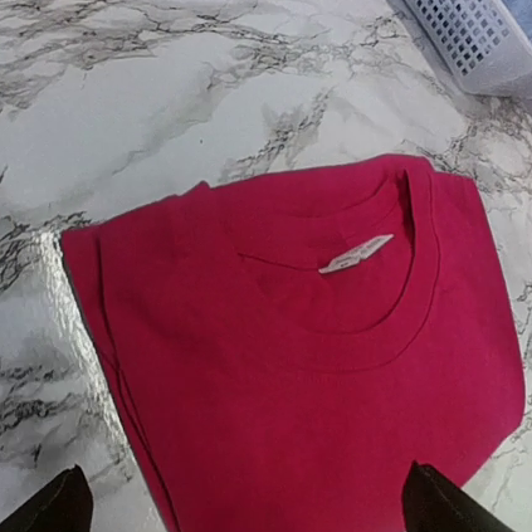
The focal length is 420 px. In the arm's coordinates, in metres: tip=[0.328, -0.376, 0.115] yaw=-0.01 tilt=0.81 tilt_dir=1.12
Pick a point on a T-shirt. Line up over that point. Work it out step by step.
T-shirt: pixel (283, 380)
Spot straight below the gripper: (160, 449)
Gap right in the image ≈ 0.059 m
Gap up in the image ≈ 0.032 m
Image right, in the arm's axes = (cos(yaw), sin(yaw)) = (cos(-0.01), sin(-0.01)) = (1.000, -0.010)
Image up, in the arm's axes = (-sin(yaw), cos(yaw)) = (0.010, 1.000)
Move = gap right × image right + gap up × image up = 0.059 × (1.000, -0.010) + 0.032 × (0.010, 1.000) = (0.059, 0.031) m
New position = tip + move = (0.328, -0.376) + (0.059, 0.031) = (0.387, -0.345) m
Length of the move = √(0.059² + 0.031²) = 0.067 m
Lined up before moving (within 0.02 m)? 0.067 ≥ 0.02, so no
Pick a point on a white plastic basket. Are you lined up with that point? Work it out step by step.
White plastic basket: pixel (491, 55)
Spot straight below the gripper: (160, 449)
Gap right in the image ≈ 0.272 m
Gap up in the image ≈ 0.306 m
Image right, in the arm's axes = (cos(yaw), sin(yaw)) = (cos(-0.01), sin(-0.01)) = (1.000, -0.010)
Image up, in the arm's axes = (-sin(yaw), cos(yaw)) = (0.010, 1.000)
Move = gap right × image right + gap up × image up = 0.272 × (1.000, -0.010) + 0.306 × (0.010, 1.000) = (0.275, 0.303) m
New position = tip + move = (0.328, -0.376) + (0.275, 0.303) = (0.603, -0.073) m
Length of the move = √(0.275² + 0.303²) = 0.409 m
Lined up (within 0.02 m)? 0.409 ≥ 0.02, so no
